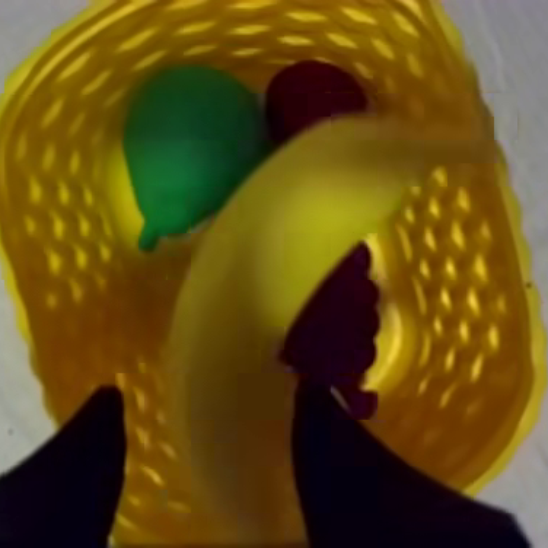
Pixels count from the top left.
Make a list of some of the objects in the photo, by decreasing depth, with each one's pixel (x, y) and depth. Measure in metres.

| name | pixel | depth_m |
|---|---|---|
| dark red toy fruit | [305, 94] | 0.242 |
| green toy pear | [193, 134] | 0.225 |

